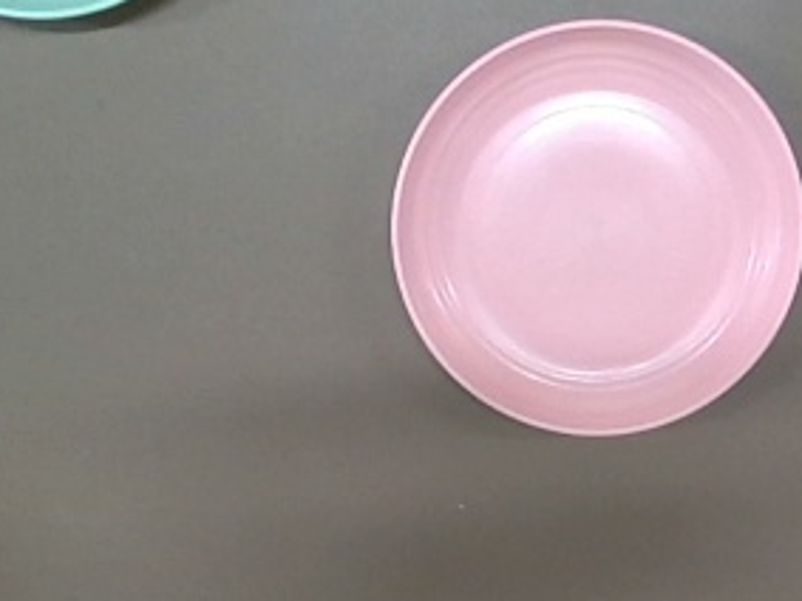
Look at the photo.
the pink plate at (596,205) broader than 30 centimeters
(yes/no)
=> no
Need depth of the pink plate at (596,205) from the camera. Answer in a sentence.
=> The camera is separated from the pink plate at (596,205) by 54.1 centimeters.
